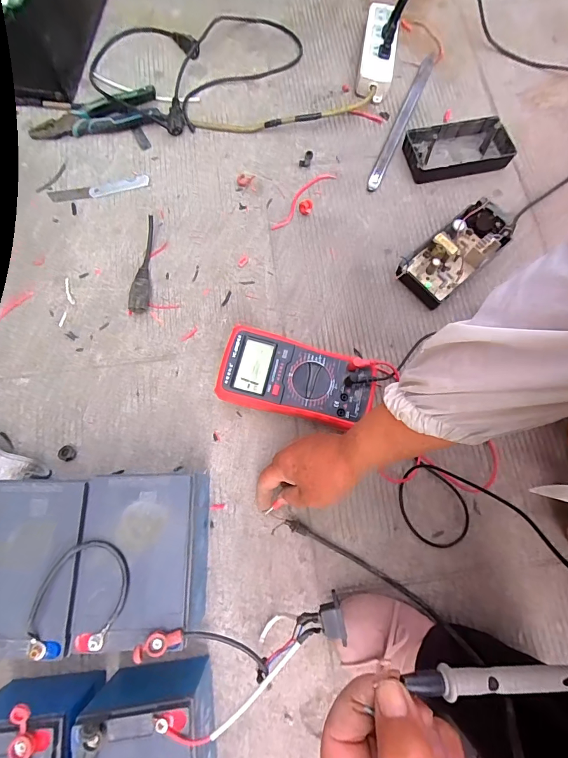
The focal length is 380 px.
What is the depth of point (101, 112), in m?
0.567
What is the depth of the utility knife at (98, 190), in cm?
56.7
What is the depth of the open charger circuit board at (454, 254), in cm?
52.2
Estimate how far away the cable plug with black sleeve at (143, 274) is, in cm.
52.9
